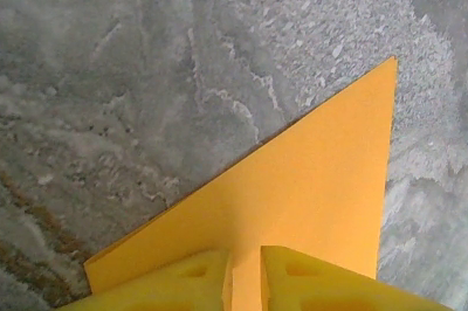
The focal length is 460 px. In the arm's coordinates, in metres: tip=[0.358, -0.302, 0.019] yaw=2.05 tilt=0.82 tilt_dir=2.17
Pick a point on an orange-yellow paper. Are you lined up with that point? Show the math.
Orange-yellow paper: pixel (307, 192)
Spot straight below the gripper: (229, 262)
Error right in the picture ≈ 0.027 m
Error up in the picture ≈ 0.005 m
Picture right, in the arm's axes = (cos(yaw), sin(yaw)) = (cos(2.05), sin(2.05)) = (-0.461, 0.887)
Picture up, in the arm's axes = (-sin(yaw), cos(yaw)) = (-0.887, -0.461)
Move = error right × picture right + error up × picture up = 0.027 × (-0.461, 0.887) + 0.005 × (-0.887, -0.461) = (-0.017, 0.022) m
Target = tip + move = (0.358, -0.302) + (-0.017, 0.022) = (0.341, -0.280) m
Distance to move = √((-0.017)² + 0.022²) = 0.028 m
Lined up (within 0.02 m)? 0.028 ≥ 0.02, so no
